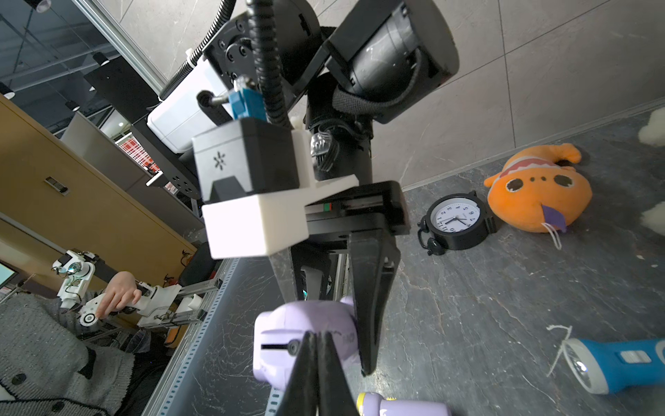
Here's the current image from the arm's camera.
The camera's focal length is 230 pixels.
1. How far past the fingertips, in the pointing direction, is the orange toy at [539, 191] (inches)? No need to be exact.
Looks like 10 in.
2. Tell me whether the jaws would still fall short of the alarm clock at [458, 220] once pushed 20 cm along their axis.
yes
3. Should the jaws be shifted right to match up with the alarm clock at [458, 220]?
yes
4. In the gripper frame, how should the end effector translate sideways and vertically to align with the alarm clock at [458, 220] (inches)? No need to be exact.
It's 10 in to the right and 5 in down.
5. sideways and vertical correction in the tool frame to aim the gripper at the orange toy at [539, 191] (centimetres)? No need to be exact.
The in-plane displacement from the gripper axis to the orange toy at [539, 191] amounts to 32 cm to the right and 4 cm down.
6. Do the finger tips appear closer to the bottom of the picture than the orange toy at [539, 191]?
Yes.
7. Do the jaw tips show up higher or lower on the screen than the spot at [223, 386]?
In the picture, the jaw tips appear higher than the spot at [223, 386].
